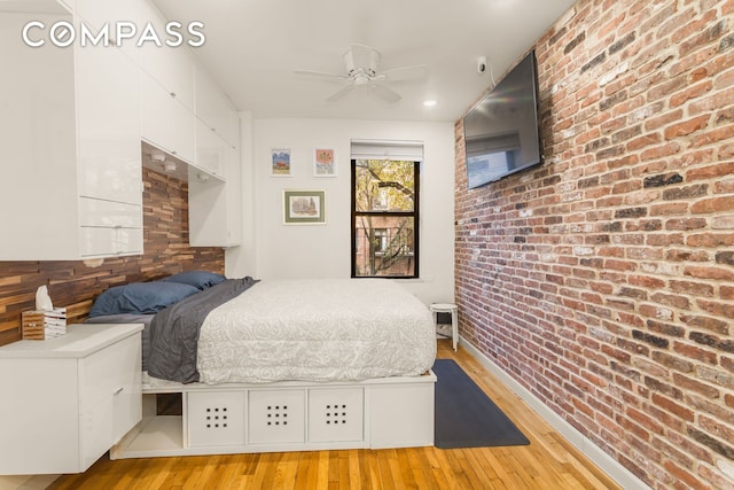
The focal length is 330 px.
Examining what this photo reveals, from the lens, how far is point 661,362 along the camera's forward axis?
1.48 meters

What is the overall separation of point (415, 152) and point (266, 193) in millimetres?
1916

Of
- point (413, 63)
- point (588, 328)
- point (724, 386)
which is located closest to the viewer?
point (724, 386)

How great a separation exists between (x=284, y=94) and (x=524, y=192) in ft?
7.91

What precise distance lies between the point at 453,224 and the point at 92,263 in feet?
11.6

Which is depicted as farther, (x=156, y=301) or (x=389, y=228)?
(x=389, y=228)

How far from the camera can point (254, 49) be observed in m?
2.52

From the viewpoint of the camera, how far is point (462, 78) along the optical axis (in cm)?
300

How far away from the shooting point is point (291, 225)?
4.07 meters

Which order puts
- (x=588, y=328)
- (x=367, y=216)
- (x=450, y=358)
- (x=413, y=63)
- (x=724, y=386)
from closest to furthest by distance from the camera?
(x=724, y=386), (x=588, y=328), (x=413, y=63), (x=450, y=358), (x=367, y=216)

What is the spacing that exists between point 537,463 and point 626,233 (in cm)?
132

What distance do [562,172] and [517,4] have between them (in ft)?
3.52

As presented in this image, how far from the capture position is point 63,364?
1.38m

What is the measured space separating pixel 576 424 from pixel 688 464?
26.0 inches

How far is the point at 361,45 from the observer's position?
89.0 inches

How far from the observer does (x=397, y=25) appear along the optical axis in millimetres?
2246

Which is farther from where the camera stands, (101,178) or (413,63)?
(413,63)

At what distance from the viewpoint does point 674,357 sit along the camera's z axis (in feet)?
4.67

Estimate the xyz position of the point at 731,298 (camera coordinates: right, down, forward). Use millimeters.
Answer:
(1327, 196, 1218)

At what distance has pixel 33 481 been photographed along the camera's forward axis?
1.61 meters

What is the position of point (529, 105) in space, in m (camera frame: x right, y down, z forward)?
(1.08, -0.93, 2.22)

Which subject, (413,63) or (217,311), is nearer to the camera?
(217,311)

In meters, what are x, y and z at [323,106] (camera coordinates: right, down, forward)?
(-0.46, -1.49, 3.60)
